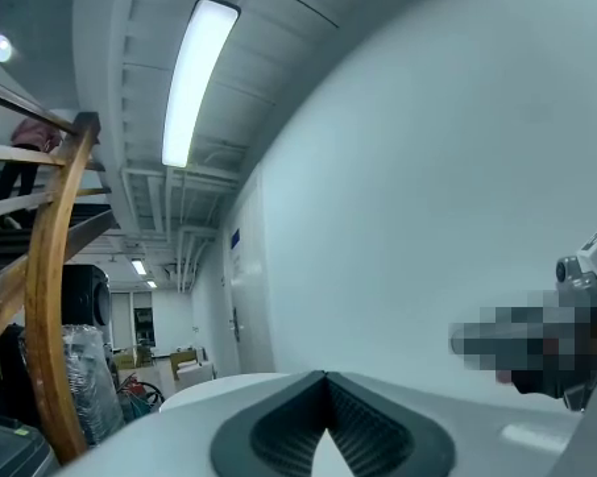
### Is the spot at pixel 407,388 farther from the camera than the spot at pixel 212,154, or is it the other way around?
The spot at pixel 212,154

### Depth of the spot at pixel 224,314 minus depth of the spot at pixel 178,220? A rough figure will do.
-0.4 m

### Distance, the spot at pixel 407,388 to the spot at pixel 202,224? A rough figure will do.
2.7 m

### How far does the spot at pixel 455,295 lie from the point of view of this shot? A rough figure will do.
0.4 m

